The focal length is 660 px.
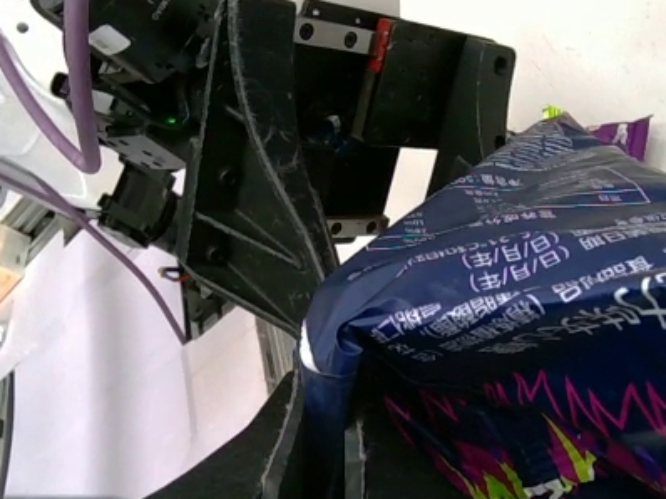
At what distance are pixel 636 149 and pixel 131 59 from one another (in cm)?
30.2

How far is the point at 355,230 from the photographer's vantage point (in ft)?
0.990

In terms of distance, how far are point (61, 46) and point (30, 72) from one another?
2.3cm

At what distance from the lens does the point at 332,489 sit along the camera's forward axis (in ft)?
0.411

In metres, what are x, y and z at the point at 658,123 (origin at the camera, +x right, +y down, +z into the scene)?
(0.210, -0.081, 0.421)

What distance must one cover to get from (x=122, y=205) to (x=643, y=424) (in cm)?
58.4

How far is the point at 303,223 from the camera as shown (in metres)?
0.216

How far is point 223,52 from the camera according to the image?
0.226m

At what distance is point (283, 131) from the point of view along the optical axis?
225mm

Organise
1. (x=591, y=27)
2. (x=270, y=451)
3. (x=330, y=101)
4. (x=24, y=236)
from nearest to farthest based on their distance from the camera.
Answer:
1. (x=270, y=451)
2. (x=330, y=101)
3. (x=591, y=27)
4. (x=24, y=236)

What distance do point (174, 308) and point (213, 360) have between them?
0.391 ft

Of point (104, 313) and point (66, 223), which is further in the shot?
point (66, 223)

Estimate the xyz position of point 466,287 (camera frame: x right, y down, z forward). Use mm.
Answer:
(25, 7, 124)

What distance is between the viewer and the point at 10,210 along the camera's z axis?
116.9cm

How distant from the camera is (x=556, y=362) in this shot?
0.383ft

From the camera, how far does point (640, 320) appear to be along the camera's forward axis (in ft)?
0.345

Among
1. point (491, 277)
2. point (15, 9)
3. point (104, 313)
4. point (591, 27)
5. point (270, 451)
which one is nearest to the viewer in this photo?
point (270, 451)

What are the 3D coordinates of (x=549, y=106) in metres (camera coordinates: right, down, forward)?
(0.153, -0.100, 0.467)

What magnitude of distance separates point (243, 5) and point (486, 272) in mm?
135

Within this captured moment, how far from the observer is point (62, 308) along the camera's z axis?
94.8cm

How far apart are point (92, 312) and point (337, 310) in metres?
0.816

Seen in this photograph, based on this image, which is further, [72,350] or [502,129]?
[72,350]

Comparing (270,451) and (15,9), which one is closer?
(270,451)
